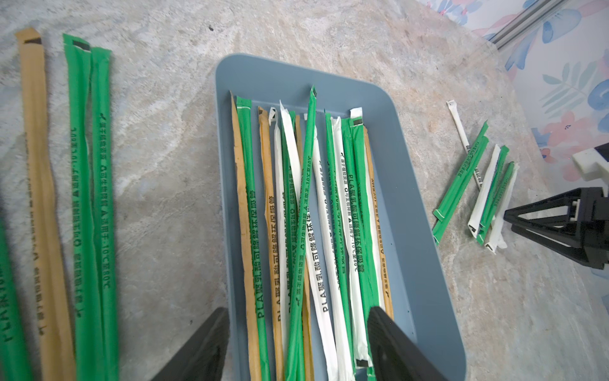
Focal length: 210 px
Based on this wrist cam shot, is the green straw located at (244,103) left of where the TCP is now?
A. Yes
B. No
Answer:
A
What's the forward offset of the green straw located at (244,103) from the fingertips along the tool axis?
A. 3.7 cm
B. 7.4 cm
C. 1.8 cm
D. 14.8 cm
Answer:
D
